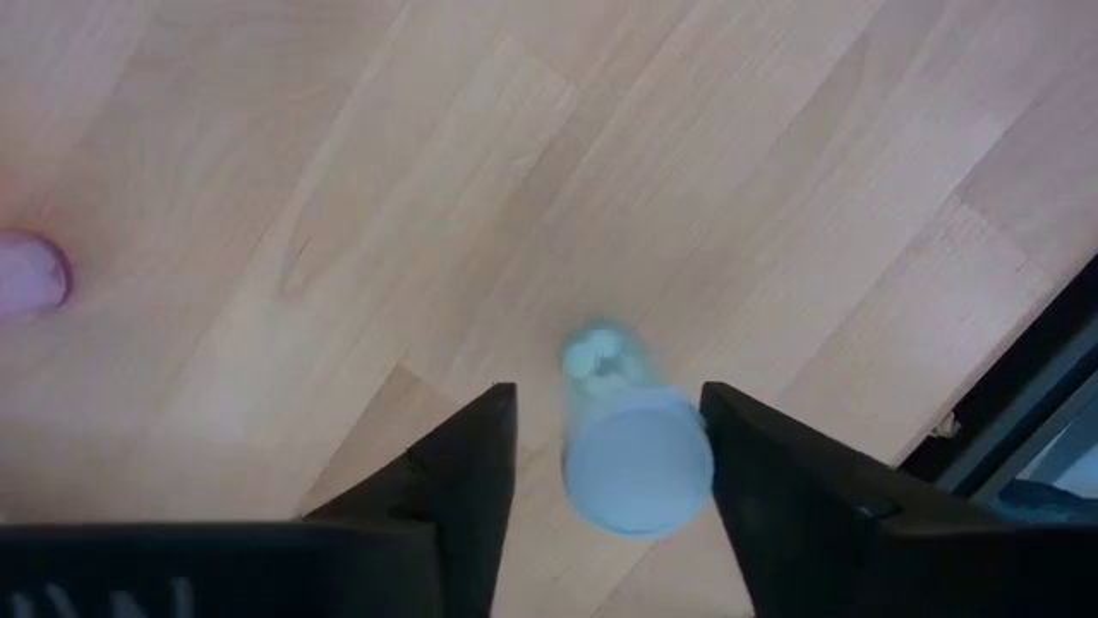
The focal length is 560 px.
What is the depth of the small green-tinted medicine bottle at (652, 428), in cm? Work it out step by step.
Physical span ≈ 2.6 cm
Opposite edges: (564, 430), (703, 428)
Apparent span = sqrt((703 - 564)^2 + (430 - 428)^2) = 139 px
Distance = focal length * physical span / apparent span = 560 * 2.6 / 139 = 10.5 cm
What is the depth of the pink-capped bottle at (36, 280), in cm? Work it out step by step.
Physical span ≈ 2.1 cm
Opposite edges: (36, 234), (36, 315)
Apparent span = 315 - 234 = 81 px
Distance = focal length * physical span / apparent span = 560 * 2.1 / 81 = 14.5 cm
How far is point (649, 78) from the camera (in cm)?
13.9
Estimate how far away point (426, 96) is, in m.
0.138
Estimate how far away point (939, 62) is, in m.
0.141
